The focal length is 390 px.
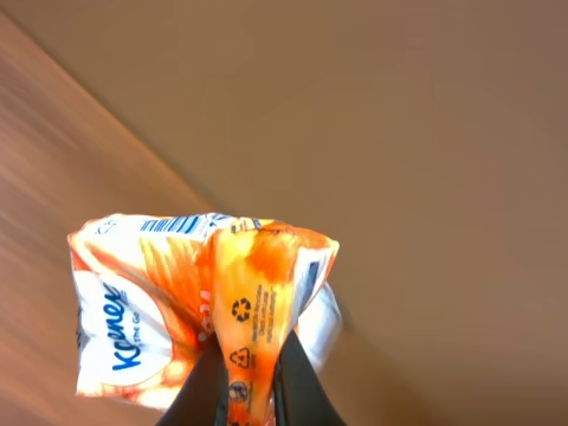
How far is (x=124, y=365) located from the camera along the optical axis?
9.8cm

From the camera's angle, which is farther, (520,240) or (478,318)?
(478,318)

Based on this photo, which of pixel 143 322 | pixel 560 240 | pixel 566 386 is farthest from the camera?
pixel 566 386

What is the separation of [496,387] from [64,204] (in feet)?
2.777

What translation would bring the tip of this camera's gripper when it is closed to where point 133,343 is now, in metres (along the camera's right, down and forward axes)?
(-0.032, 0.000, 0.003)

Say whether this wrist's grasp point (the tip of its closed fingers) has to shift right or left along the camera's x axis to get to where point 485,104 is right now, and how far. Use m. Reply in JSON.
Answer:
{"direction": "right", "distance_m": 0.231}

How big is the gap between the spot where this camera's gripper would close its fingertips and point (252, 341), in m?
0.016

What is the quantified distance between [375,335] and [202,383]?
78.1 centimetres

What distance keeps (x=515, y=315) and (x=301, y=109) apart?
48.0 centimetres

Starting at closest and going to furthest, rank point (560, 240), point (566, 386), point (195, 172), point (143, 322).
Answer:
point (143, 322) < point (560, 240) < point (195, 172) < point (566, 386)

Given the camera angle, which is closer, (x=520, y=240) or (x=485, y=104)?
(x=485, y=104)

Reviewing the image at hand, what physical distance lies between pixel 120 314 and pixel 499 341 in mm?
753

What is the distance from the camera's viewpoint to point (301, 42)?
45.3 centimetres

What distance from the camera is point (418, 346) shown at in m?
0.770

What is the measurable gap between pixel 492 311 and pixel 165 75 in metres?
0.634

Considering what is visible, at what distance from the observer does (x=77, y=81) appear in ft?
1.884

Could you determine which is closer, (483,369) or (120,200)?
(120,200)

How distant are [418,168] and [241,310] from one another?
1.580 feet

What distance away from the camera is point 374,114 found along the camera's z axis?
48.6 cm

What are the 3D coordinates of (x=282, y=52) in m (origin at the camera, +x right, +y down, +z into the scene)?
(-0.003, -0.195, 0.468)

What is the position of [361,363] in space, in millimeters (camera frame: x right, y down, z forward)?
(152, 300, 774)

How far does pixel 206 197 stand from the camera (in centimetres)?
66.3

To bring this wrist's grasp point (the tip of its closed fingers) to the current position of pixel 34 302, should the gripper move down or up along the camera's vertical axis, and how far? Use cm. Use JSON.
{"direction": "down", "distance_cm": 6.7}

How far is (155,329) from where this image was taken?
9.7 centimetres

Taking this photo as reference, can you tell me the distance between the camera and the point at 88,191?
1.678 ft

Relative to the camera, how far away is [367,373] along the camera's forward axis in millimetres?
777

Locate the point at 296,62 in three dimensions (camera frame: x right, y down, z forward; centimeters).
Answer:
(1.4, -18.4, 47.1)
